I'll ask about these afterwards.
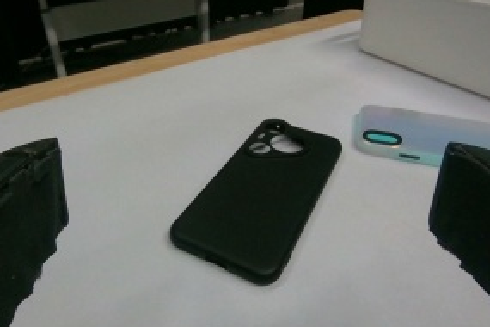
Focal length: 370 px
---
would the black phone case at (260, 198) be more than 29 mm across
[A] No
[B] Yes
B
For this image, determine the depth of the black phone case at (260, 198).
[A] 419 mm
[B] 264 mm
B
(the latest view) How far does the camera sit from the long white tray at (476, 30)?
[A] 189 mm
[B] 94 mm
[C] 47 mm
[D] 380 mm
D
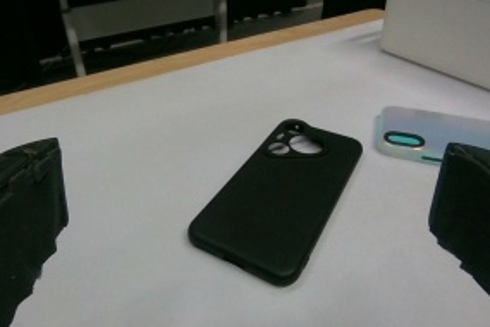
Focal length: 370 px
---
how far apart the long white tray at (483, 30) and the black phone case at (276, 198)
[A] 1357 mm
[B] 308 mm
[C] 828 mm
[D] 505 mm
B
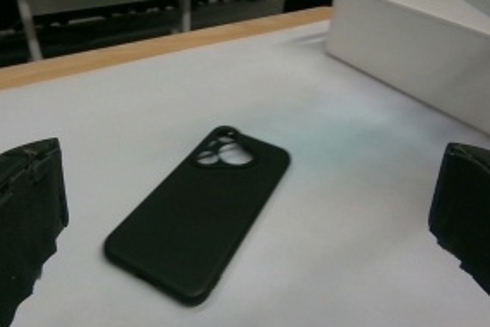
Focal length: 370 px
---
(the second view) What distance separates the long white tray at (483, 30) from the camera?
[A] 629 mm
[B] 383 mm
B
